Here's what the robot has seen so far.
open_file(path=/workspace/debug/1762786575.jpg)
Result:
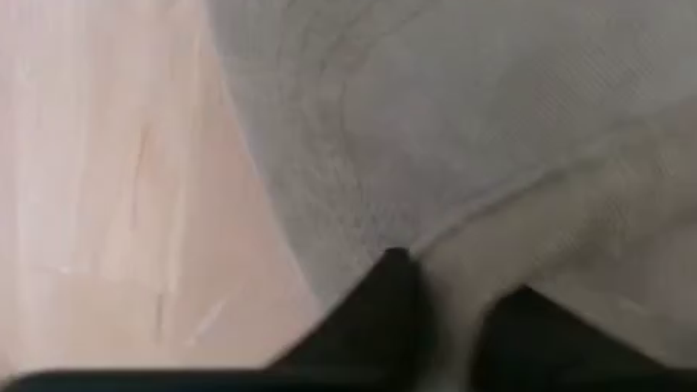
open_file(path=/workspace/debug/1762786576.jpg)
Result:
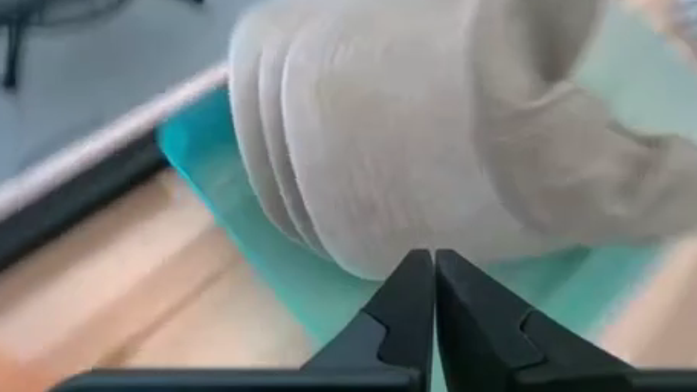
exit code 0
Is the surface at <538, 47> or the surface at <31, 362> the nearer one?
the surface at <538, 47>

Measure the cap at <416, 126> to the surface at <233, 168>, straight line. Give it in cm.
~11.9 cm

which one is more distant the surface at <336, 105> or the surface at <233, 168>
the surface at <233, 168>

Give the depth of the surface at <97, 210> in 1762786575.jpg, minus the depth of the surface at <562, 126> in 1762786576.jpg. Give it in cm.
-2.7 cm

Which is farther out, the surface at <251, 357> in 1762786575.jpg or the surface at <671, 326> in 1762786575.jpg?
the surface at <251, 357> in 1762786575.jpg

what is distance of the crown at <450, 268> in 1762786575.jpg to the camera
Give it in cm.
~9.4 cm

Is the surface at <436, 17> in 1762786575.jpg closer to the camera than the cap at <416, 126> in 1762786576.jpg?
yes

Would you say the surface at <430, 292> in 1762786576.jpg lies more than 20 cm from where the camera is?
no

